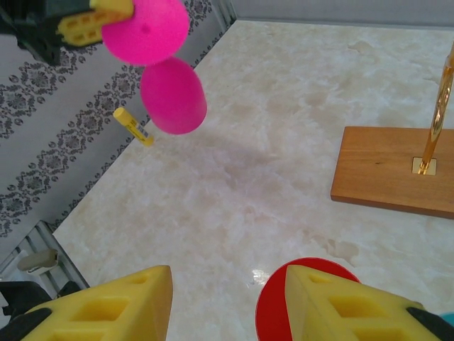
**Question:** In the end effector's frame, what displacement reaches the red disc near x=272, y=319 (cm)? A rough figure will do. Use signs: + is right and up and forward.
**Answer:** (+3, -11, +7)

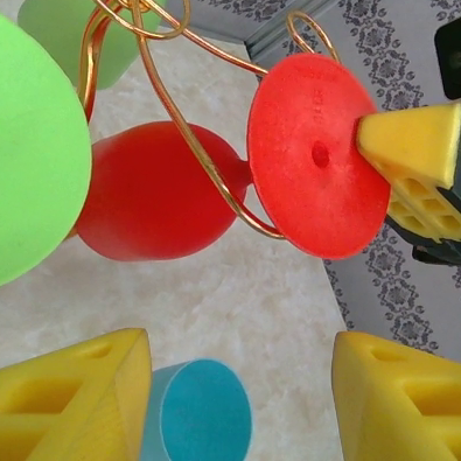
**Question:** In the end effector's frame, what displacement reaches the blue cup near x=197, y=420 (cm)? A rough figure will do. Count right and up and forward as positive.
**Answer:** (-3, -25, +17)

